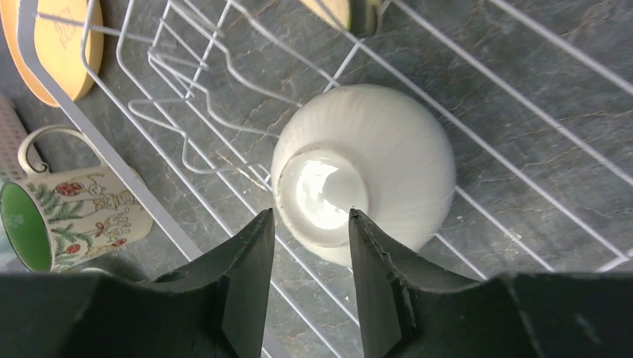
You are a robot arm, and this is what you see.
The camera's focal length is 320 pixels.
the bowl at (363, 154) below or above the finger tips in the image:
above
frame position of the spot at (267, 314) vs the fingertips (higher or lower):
lower
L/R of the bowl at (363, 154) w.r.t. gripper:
right
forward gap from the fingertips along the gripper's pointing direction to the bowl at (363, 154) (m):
0.03
